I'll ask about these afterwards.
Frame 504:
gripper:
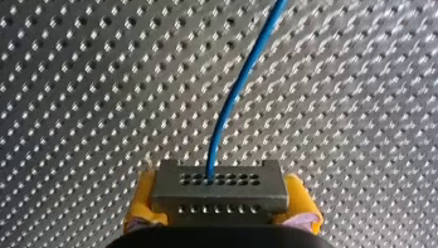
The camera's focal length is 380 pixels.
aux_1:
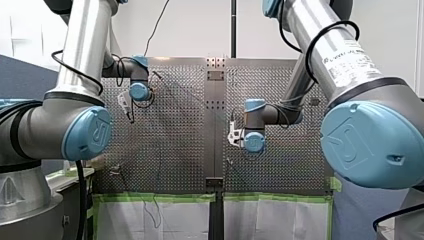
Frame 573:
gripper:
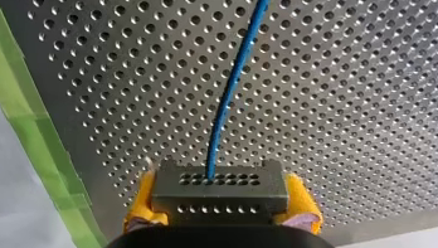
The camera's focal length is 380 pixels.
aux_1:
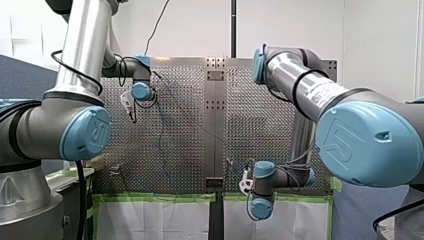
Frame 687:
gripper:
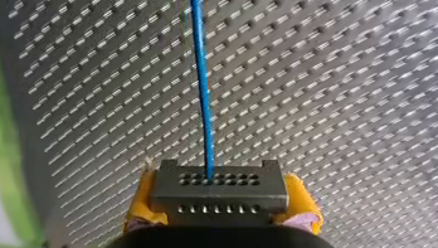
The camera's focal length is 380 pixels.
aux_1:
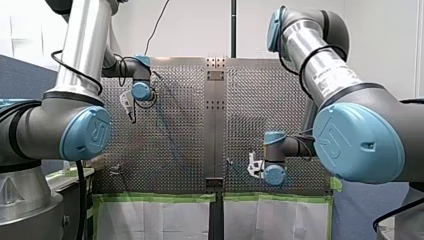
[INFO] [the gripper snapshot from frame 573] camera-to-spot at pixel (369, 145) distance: 47.4 cm
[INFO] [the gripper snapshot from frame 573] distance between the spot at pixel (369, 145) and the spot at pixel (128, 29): 31.9 cm
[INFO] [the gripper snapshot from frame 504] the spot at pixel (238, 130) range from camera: 37.5 cm
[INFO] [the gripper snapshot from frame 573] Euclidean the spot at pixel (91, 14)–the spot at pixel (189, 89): 11.5 cm
